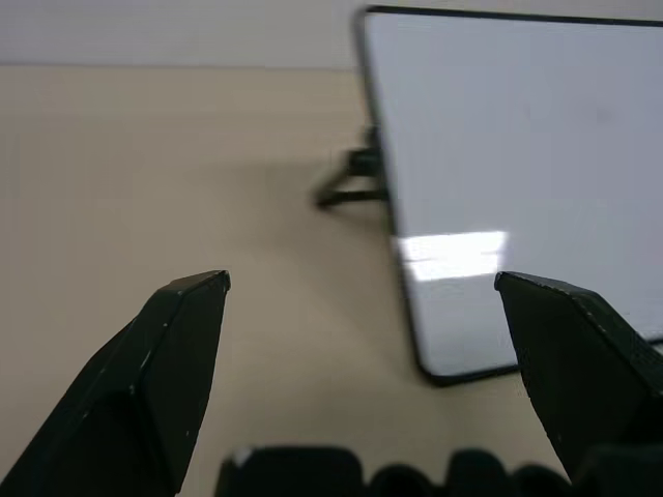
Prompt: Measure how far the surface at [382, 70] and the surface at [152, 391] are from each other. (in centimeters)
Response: 19.1 centimeters

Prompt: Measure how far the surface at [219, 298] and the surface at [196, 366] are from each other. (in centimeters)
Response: 2.2 centimeters

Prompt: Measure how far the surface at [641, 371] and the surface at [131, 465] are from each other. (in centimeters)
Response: 7.9 centimeters

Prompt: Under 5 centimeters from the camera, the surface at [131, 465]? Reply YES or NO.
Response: NO

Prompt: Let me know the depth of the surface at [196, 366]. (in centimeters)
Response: 7.9 centimeters

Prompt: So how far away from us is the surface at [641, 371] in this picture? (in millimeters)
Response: 61 millimeters

